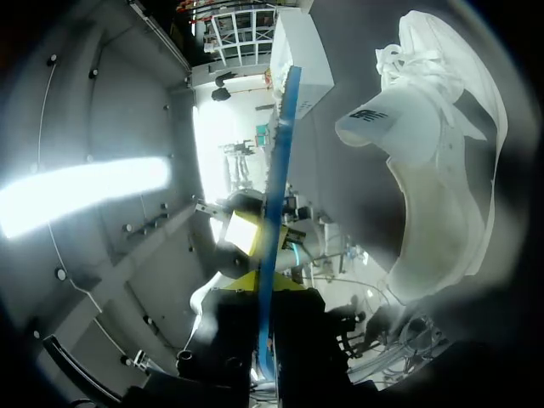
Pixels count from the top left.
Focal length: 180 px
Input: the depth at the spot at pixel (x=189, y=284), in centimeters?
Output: 375.4 cm from the camera.
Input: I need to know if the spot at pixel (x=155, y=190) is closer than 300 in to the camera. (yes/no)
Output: Yes
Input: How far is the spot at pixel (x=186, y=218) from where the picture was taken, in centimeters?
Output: It's 389.8 cm away.
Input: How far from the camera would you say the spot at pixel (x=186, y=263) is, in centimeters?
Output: The camera is 388.1 cm from the spot at pixel (x=186, y=263).
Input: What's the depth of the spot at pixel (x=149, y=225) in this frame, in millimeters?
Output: Roughly 2684 mm from the viewpoint.
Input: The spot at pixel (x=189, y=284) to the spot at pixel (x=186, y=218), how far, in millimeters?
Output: About 1592 mm, straight-line.
